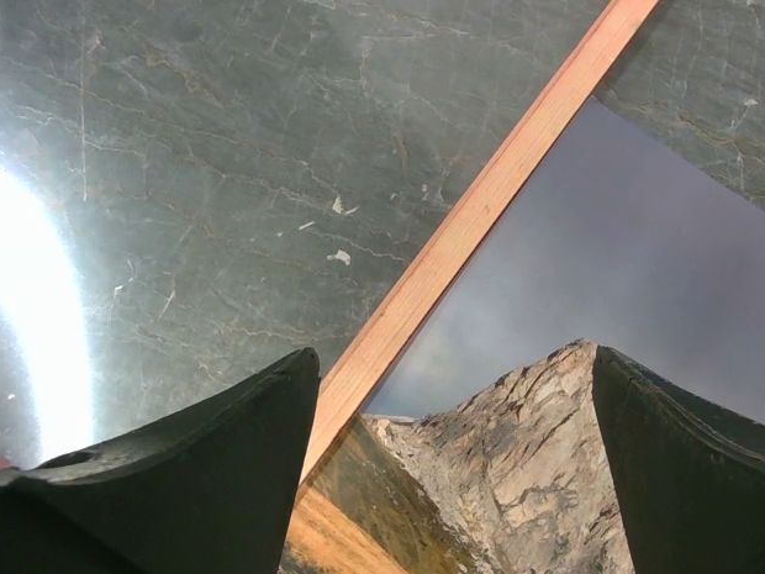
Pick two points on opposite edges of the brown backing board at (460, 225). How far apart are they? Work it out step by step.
Physical size ≈ 1.9 cm
Edges: (447, 216), (481, 241)
Size in the image = √((481 − 447)² + (241 − 216)²) = 42 px
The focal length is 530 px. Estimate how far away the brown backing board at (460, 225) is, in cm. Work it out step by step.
Distance from the camera = focal length × physical size / size in the image = 530 × 1.9 / 42 = 24.0 cm
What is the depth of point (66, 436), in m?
0.230
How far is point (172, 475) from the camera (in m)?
0.075
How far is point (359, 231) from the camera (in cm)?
25.3
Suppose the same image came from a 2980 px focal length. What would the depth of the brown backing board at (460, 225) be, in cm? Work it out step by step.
Distance from the camera = focal length × physical size / size in the image = 2980 × 1.9 / 42 = 134.8 cm
